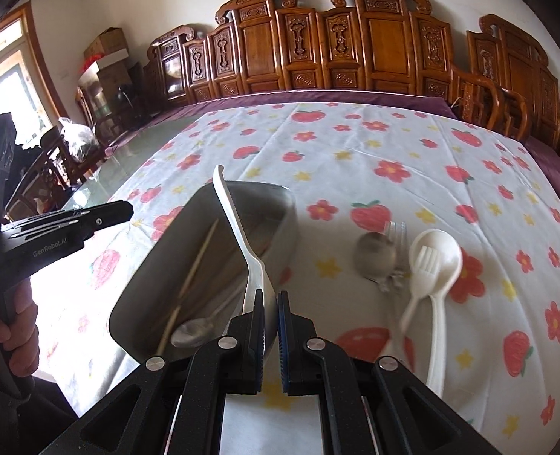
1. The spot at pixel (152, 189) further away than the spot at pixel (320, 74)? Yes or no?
No.
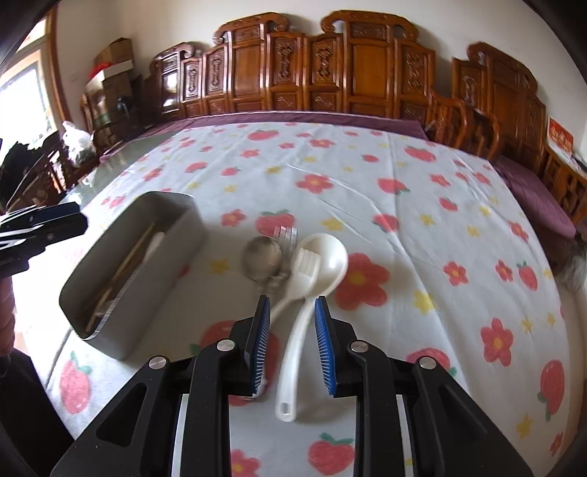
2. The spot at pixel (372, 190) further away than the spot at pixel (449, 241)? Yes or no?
Yes.
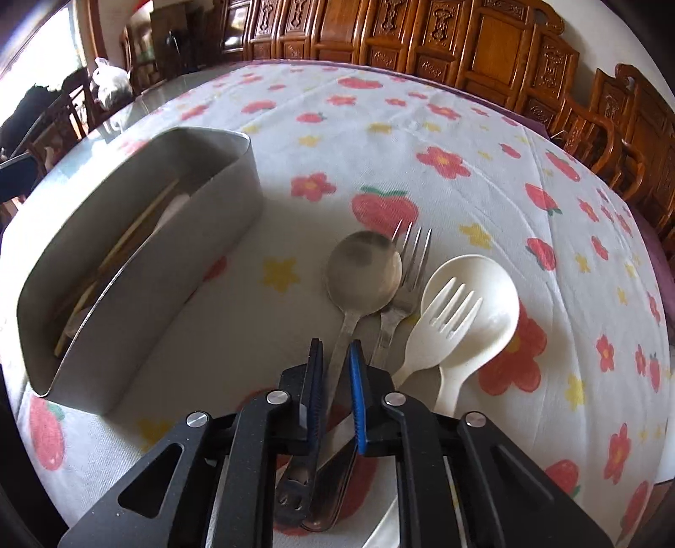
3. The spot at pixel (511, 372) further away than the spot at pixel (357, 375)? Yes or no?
Yes.
